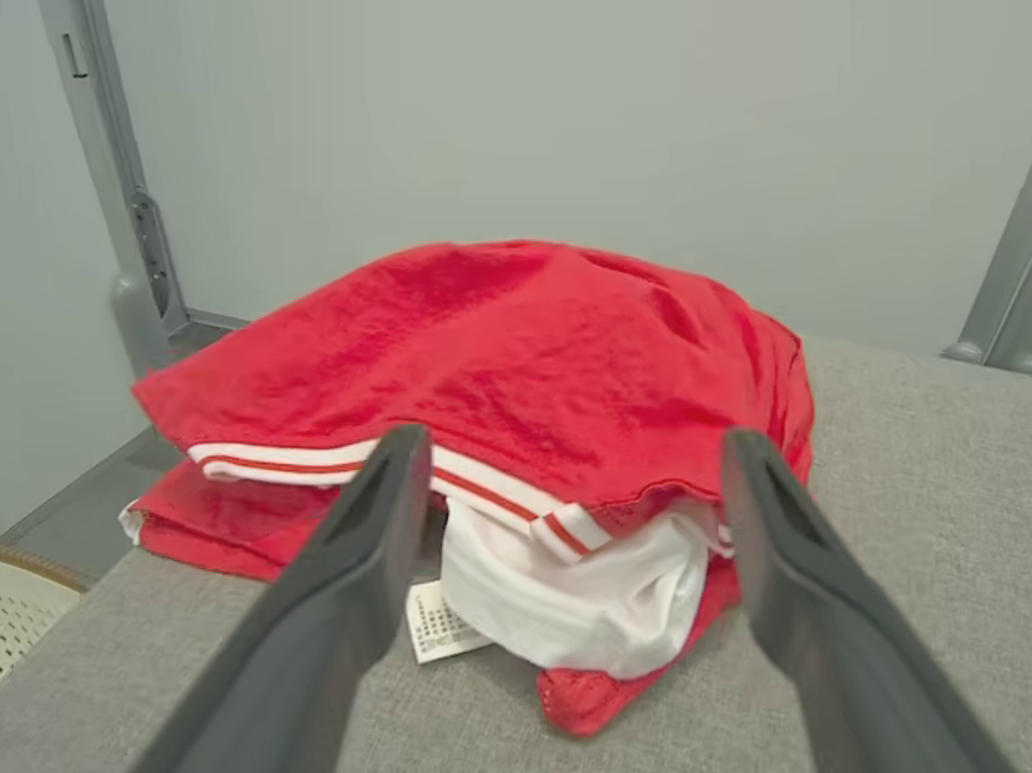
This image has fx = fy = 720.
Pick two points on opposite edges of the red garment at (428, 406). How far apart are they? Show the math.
Physical span ≈ 28.9 cm
Endpoints: (153, 423), (806, 385)
Span in the image = √((806 - 153)² + (423 - 385)²) = 654 px
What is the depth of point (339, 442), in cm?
28.1
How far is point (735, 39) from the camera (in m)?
0.641
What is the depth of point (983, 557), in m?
0.289
